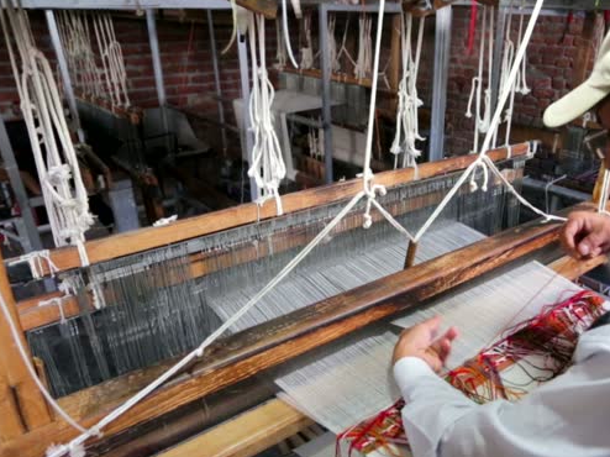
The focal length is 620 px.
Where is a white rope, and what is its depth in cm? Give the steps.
Location: (263, 125)
Edges: (256, 19), (278, 214)
Apparent span = √((278 − 256)² + (214 − 19)²) = 196 px
Actual span ≈ 45.2 cm
Depth = focal length × actual span ÷ apparent span = 620 × 45.2 ÷ 196 = 143.0 cm
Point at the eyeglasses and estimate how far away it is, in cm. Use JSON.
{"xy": [604, 138], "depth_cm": 105.3}
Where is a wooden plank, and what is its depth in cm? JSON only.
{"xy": [269, 346], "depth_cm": 107.0}
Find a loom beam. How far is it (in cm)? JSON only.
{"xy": [221, 221], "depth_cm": 145.5}
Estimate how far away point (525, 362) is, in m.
1.232
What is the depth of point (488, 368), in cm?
119.8
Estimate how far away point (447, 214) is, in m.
1.993
